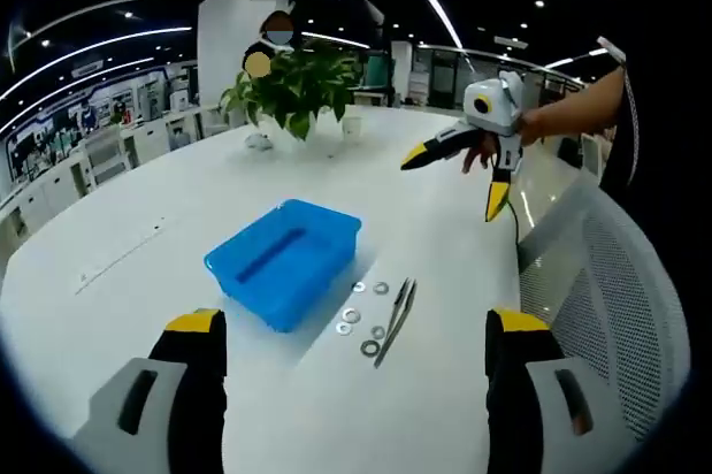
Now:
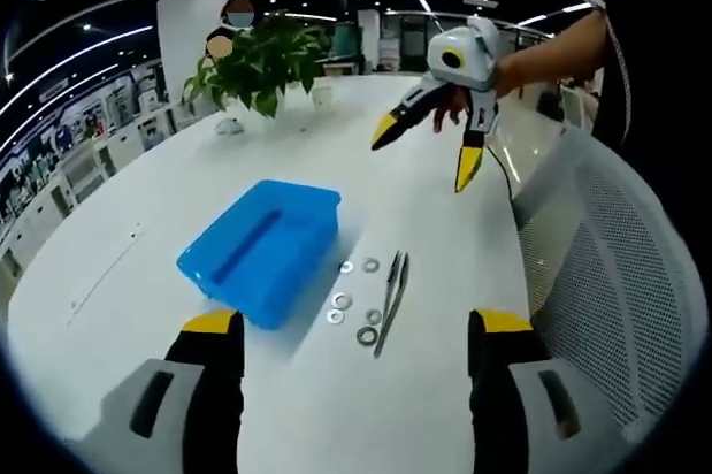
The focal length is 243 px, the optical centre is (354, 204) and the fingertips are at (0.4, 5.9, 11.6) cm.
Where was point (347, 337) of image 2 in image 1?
[353, 347]
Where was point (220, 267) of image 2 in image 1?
[243, 270]
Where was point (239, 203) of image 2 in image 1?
[267, 217]
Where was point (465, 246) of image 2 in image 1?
[472, 278]
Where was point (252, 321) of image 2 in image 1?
[266, 322]
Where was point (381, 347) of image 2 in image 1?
[382, 358]
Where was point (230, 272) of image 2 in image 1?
[252, 276]
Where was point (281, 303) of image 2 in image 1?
[296, 310]
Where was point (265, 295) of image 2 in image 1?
[281, 301]
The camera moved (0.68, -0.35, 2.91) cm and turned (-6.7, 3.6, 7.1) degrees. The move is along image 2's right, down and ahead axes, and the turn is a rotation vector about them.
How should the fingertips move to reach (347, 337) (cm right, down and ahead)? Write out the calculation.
Same point in image 1: (353, 347)
Lens distortion: too large to triangulate
Depth: about 19.1 cm
Right of the camera: about -0.6 cm
Down from the camera: about 11.7 cm
Offset = (right, down, depth) - fingertips = (-0.6, 11.7, 19.1) - (0.4, 5.9, 11.6) = (-1.0, 5.8, 7.5) cm
Between the fingers? no
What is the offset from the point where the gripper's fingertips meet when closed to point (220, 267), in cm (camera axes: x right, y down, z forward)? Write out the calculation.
Same point in image 1: (243, 270)
Lens distortion: too large to triangulate
Depth: about 24.9 cm
Right of the camera: about -15.8 cm
Down from the camera: about 7.5 cm
Offset = (right, down, depth) - fingertips = (-15.8, 7.5, 24.9) - (0.4, 5.9, 11.6) = (-16.2, 1.6, 13.3) cm
Between the fingers? no
